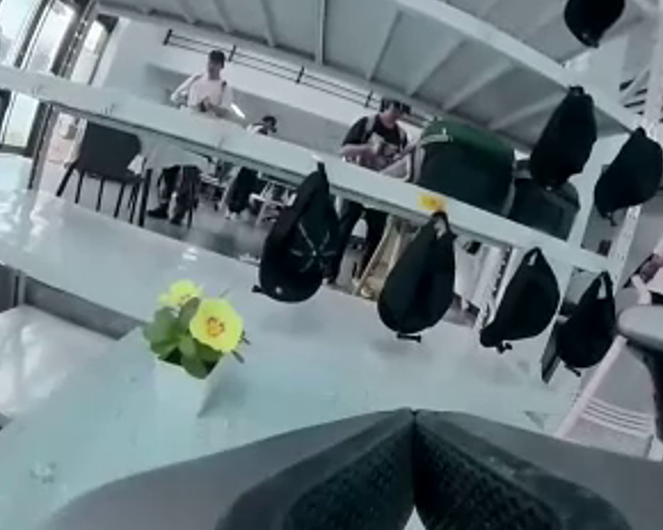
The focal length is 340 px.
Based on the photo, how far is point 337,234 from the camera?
0.670 metres

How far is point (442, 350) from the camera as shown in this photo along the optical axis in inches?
37.91

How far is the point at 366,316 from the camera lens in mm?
1089

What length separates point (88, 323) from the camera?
0.687 m

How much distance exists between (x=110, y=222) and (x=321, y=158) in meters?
1.030

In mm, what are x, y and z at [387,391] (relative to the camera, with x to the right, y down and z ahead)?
(98, 235, 612)

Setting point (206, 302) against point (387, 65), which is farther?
point (387, 65)

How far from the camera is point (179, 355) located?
383 mm

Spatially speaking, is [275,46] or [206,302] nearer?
[206,302]

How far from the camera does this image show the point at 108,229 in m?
1.167

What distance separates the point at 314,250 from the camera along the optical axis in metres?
0.651

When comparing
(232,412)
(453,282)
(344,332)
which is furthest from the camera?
(344,332)

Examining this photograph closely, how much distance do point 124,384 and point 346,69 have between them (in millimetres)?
1210

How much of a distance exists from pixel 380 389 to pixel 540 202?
74.6 cm

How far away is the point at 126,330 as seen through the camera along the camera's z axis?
2.272 ft

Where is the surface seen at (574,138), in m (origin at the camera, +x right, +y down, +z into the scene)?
(0.526, -0.281, 0.608)

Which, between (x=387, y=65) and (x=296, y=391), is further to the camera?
(x=387, y=65)

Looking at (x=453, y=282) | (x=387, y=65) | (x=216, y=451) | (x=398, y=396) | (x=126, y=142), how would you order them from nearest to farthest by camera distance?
(x=216, y=451) → (x=398, y=396) → (x=453, y=282) → (x=387, y=65) → (x=126, y=142)

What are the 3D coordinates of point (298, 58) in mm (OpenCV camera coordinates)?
(-146, -761, 1173)

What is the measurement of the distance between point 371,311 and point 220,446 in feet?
2.775

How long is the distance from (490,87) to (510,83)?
0.092 m

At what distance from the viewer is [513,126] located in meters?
1.128

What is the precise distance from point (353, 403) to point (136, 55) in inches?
247.81
